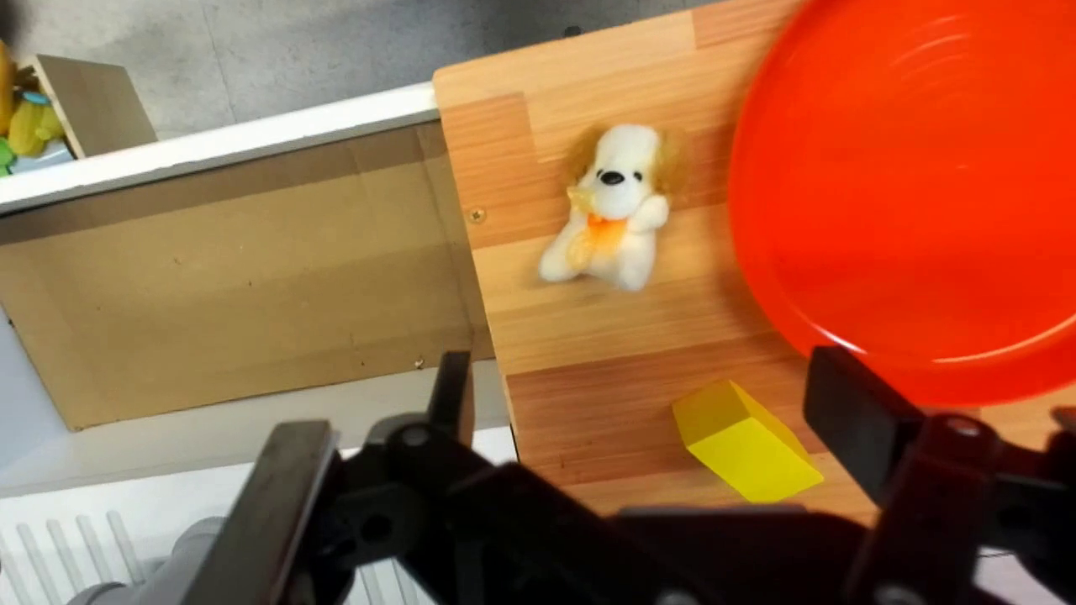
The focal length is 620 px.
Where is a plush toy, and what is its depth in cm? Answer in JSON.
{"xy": [612, 209], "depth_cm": 22.5}
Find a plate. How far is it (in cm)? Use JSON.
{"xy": [915, 193], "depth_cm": 24.0}
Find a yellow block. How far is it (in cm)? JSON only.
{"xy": [747, 441], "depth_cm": 21.4}
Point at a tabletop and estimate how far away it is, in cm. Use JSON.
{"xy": [588, 327], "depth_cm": 27.5}
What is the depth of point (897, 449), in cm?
11.7
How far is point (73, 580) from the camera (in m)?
0.35
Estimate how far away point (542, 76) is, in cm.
25.0
